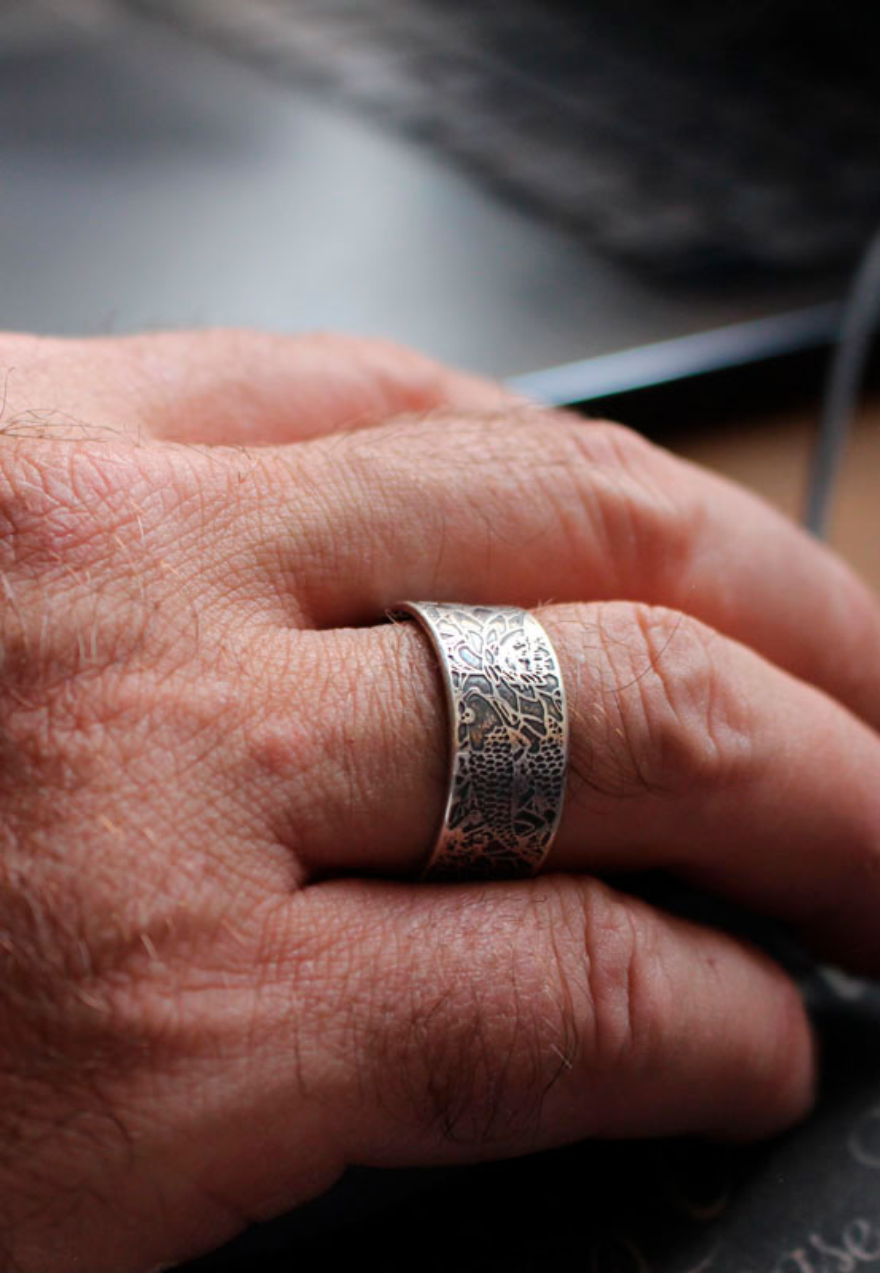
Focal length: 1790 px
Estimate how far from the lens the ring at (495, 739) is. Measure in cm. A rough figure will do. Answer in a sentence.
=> The camera is separated from the ring at (495, 739) by 14 cm.
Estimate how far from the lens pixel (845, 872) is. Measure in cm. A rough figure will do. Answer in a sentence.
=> The camera is separated from pixel (845, 872) by 16 cm.
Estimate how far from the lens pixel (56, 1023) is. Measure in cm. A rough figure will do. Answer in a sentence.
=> The camera is separated from pixel (56, 1023) by 13 cm.
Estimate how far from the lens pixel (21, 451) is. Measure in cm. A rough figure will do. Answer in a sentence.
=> The camera is separated from pixel (21, 451) by 15 cm.
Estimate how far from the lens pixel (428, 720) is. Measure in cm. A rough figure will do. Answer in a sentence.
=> The camera is separated from pixel (428, 720) by 15 cm.
